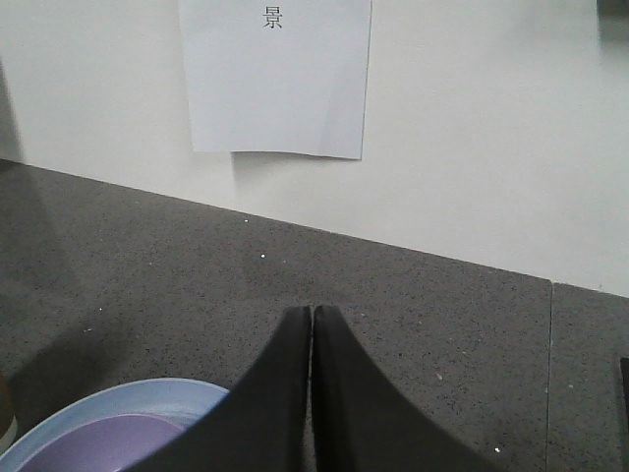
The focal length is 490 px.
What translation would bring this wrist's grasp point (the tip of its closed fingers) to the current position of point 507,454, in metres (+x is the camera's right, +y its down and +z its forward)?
(0.145, 0.148, 0.249)

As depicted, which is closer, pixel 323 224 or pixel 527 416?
pixel 527 416

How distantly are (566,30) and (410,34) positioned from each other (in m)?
0.139

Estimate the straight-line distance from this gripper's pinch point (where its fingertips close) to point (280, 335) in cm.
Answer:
2.3

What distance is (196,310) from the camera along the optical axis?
51.6cm

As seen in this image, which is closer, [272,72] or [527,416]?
[527,416]

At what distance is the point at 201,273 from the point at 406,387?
0.885ft

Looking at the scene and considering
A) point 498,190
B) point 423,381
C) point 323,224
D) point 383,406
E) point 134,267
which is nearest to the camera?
point 383,406

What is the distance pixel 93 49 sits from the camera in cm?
66.7

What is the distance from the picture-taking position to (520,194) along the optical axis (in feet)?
1.717

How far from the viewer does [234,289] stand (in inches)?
21.45

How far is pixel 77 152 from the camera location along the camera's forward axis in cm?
78.0

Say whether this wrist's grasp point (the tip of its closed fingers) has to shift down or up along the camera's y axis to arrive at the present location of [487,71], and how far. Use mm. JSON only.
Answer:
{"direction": "up", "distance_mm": 173}

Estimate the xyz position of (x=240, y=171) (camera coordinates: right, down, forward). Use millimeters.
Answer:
(-100, -64, 663)

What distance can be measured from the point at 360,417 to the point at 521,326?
0.470 m

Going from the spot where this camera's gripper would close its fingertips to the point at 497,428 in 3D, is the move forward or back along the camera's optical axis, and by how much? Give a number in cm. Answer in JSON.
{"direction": "forward", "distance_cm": 26.9}

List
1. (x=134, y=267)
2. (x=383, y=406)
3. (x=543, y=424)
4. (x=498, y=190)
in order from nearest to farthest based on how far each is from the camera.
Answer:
1. (x=383, y=406)
2. (x=543, y=424)
3. (x=498, y=190)
4. (x=134, y=267)

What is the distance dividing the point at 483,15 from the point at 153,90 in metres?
0.424

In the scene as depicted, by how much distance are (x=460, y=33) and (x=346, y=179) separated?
20.8 cm

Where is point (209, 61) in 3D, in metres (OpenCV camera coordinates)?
(-0.116, -0.176, 0.549)

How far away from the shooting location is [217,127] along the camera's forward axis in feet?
1.950

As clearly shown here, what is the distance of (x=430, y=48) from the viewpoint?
0.488 m

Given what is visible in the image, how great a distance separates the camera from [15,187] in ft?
2.528

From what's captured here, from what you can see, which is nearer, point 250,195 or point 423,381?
point 423,381

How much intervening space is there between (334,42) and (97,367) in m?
0.393

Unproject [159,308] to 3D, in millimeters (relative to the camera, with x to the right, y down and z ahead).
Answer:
(-164, 95, 520)

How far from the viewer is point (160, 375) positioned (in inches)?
17.32
